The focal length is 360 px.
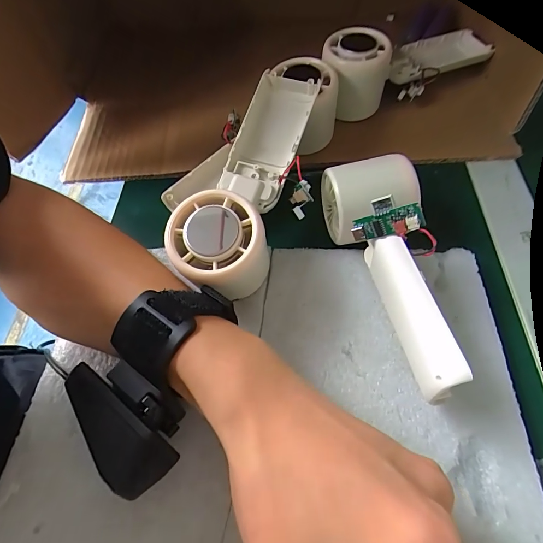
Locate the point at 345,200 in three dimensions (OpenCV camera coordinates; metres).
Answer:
(0.050, -0.047, 0.241)

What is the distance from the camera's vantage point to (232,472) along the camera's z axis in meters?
0.137

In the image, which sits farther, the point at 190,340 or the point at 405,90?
the point at 405,90

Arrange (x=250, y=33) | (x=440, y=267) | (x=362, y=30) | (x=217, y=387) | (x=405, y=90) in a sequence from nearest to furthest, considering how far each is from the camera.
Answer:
(x=217, y=387), (x=440, y=267), (x=362, y=30), (x=405, y=90), (x=250, y=33)

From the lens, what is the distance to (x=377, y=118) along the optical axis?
33.2 centimetres

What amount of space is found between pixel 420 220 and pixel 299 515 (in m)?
0.153

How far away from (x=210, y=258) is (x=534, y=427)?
201mm

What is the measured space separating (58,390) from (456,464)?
0.753ft

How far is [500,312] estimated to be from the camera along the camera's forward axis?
227 mm

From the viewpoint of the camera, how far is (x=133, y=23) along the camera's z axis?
1.576 ft

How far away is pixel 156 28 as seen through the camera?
47.9 cm

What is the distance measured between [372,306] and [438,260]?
0.061 meters

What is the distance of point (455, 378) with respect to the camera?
16.2 centimetres

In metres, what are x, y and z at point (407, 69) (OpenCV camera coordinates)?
(0.119, -0.177, 0.315)

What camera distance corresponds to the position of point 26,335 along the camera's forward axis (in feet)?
1.397

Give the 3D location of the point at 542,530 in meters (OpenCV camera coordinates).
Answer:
(0.127, 0.121, 0.168)

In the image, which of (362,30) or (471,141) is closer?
(362,30)

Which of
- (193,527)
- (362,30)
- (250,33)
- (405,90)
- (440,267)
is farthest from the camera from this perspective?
(250,33)

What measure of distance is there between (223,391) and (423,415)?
0.121 meters

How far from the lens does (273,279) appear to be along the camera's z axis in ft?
0.816

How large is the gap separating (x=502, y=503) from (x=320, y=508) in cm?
11.5

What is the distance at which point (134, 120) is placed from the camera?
0.353m
